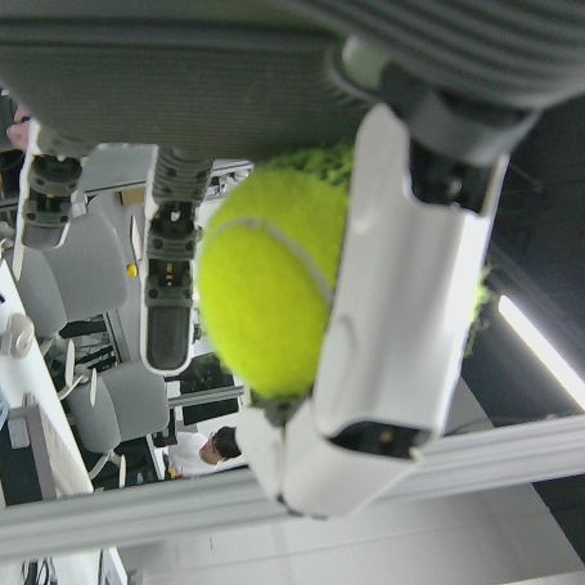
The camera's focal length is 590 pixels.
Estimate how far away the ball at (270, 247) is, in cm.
11.0
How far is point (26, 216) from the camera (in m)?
0.206
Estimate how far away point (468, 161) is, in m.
0.072
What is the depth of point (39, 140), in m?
0.172
